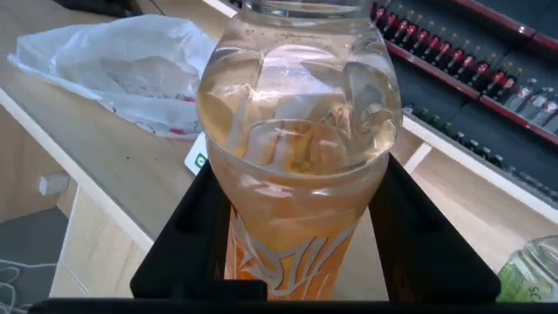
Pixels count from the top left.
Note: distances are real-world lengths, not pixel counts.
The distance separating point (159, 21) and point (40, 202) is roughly 1.17 metres.
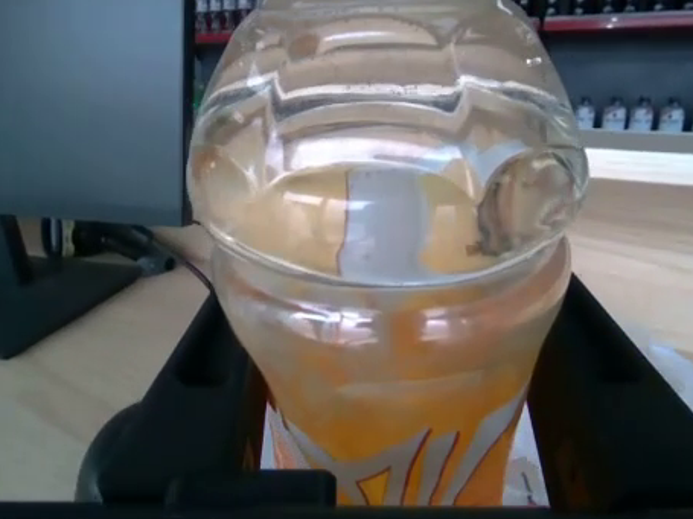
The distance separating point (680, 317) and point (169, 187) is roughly 0.44 metres.
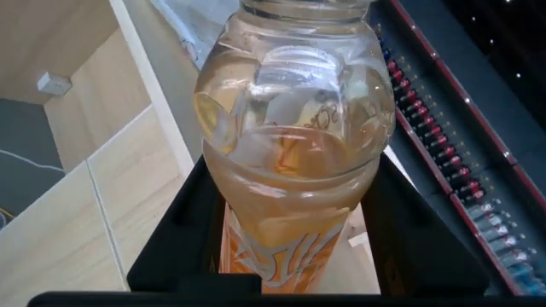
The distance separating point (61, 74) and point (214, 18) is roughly 0.98 metres.
